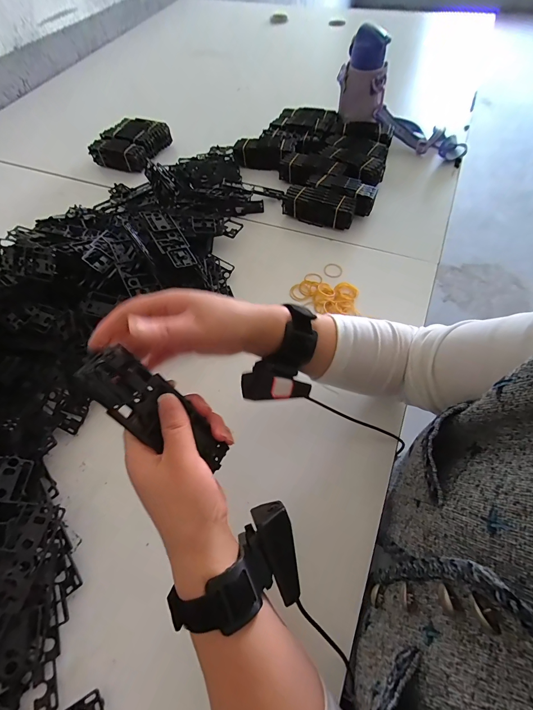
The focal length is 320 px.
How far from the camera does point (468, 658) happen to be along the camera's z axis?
0.187m

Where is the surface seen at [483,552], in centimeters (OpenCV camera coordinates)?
(14.0, 12.8, 20.5)

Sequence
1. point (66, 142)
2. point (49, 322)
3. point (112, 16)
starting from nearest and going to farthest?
point (49, 322), point (112, 16), point (66, 142)

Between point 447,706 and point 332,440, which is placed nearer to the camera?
point 447,706

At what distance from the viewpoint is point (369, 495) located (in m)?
0.387

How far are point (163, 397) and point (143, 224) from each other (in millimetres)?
375

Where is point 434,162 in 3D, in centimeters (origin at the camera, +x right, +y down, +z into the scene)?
(37.1, -42.5, 70.0)

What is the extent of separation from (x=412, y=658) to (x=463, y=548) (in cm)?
7.7

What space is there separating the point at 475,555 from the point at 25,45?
152.8 cm

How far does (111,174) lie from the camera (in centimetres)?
71.7

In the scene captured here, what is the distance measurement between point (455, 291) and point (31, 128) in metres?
2.009

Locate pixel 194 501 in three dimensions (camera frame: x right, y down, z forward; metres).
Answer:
(-0.048, 0.098, 0.213)

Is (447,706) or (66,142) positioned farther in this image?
(66,142)

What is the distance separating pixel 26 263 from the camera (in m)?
0.467

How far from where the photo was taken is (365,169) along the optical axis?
23.59 inches

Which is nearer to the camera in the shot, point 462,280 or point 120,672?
point 120,672

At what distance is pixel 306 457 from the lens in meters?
0.410

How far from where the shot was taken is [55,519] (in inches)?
13.06

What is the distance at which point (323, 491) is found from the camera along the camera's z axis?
1.304 ft

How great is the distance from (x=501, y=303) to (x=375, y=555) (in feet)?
4.952

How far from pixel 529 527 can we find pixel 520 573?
27mm

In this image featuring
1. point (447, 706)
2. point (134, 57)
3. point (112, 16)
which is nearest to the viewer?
point (447, 706)

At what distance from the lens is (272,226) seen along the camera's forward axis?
1.952 ft
